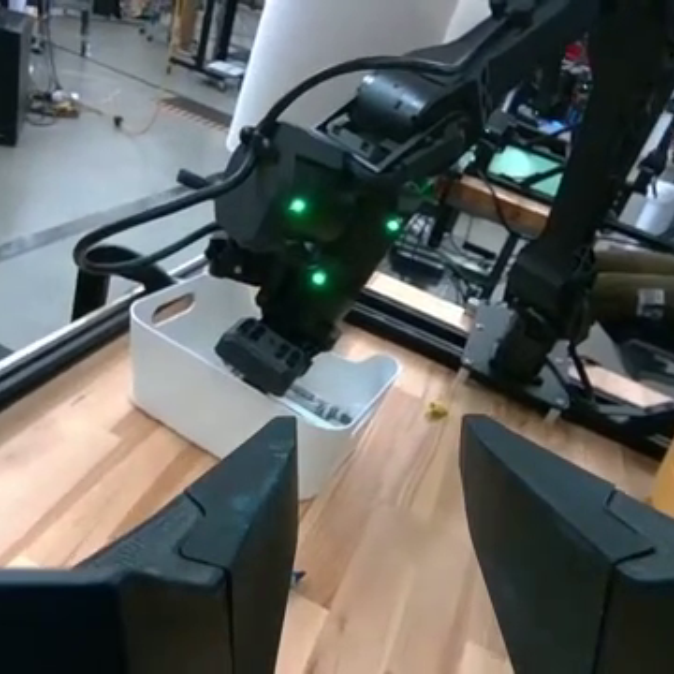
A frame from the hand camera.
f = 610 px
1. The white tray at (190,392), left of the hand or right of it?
Left
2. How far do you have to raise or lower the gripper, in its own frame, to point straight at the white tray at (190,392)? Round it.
Down 5 inches
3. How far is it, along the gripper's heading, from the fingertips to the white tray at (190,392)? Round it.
13 inches
